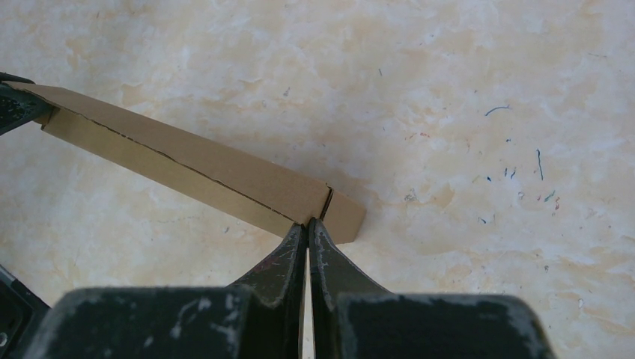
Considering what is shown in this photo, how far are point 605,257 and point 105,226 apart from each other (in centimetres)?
44.8

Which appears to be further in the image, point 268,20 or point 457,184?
point 268,20

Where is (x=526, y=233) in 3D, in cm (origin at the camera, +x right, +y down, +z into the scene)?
(15.9, 4.0, 24.5)

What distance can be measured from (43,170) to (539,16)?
54.0 centimetres

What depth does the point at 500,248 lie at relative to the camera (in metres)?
0.247

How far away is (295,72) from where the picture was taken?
31.9cm

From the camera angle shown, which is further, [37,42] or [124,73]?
[37,42]

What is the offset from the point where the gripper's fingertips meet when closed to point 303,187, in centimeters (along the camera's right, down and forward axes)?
(-0.3, -1.8, 0.8)

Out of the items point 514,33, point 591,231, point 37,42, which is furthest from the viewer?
point 37,42

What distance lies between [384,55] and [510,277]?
21.4cm

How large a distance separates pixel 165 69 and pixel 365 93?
0.230 metres

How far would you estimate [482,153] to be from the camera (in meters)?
0.263

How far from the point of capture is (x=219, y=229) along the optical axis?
309mm

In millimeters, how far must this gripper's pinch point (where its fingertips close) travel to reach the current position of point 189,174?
72

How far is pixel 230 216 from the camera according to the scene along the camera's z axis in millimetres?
308

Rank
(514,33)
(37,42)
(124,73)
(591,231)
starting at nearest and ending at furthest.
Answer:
(591,231)
(514,33)
(124,73)
(37,42)

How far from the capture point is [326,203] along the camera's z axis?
159 mm

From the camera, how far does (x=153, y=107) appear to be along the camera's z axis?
1.167 feet

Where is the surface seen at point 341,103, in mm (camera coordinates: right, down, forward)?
(22, -73, 301)

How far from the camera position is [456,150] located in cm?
26.8

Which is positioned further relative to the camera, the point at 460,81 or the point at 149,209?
the point at 149,209

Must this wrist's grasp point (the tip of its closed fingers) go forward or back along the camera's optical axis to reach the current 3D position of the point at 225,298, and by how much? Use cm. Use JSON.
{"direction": "back", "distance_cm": 11.7}

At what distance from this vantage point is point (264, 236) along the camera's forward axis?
296mm

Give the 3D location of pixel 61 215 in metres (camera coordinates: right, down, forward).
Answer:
(-0.289, 0.038, 0.361)

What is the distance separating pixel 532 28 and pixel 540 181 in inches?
5.19

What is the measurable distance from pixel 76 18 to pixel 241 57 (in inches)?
10.17

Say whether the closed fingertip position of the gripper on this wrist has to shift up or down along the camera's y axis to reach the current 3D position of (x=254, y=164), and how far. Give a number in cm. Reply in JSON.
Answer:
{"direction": "up", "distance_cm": 2.9}
